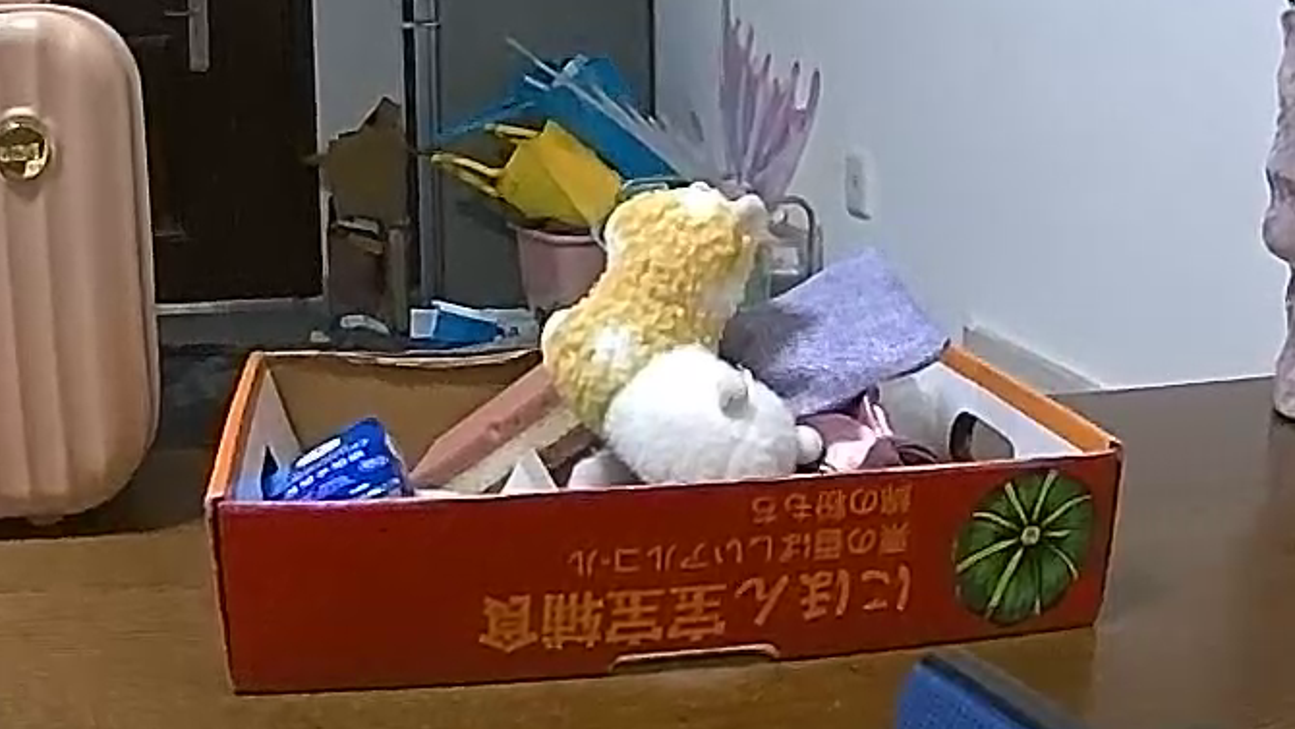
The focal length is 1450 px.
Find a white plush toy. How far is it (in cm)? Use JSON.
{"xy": [698, 418], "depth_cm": 51.3}
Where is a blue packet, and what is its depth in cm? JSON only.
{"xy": [339, 461], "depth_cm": 55.0}
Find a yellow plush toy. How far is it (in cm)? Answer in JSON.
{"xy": [652, 287], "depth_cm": 54.4}
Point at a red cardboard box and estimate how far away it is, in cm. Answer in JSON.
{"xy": [642, 586], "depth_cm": 48.3}
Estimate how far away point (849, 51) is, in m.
2.093
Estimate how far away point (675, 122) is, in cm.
308.8
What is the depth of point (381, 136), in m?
4.430
